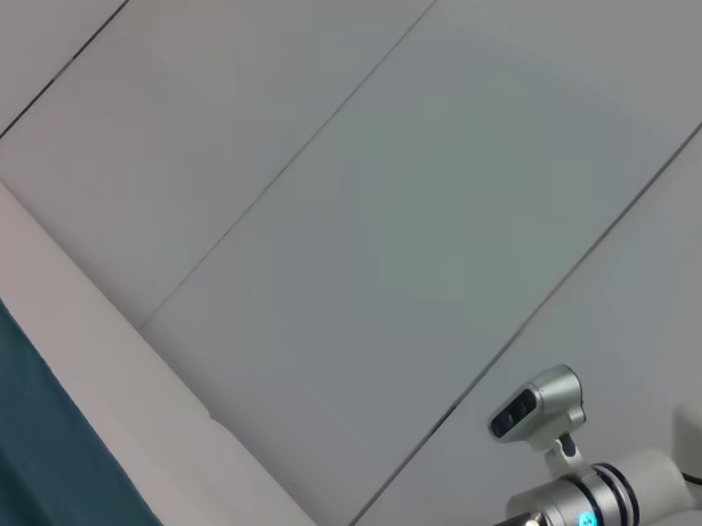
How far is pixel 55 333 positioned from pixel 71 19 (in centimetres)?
58.6

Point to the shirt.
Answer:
(35,480)

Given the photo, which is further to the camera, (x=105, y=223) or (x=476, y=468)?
(x=105, y=223)

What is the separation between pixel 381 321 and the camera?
978 mm

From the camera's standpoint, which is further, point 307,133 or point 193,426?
point 307,133

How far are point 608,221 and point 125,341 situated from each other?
0.578 meters

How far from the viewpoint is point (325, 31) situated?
1111 mm

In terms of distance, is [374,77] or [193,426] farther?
[374,77]

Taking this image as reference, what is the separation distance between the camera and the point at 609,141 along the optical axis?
953 millimetres

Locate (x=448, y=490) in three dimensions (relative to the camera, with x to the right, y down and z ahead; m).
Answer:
(0.108, 0.252, 0.896)

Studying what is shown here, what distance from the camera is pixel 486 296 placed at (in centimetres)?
94.7

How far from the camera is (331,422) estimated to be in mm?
959

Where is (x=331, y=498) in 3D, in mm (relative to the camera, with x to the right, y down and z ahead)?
(-23, 271, 932)

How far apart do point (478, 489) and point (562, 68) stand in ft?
1.685

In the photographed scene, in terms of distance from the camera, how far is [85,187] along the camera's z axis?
116.7cm

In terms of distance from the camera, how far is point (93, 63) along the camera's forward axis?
47.63 inches

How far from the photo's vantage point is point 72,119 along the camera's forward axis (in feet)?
3.938

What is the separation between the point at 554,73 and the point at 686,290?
1.017 ft
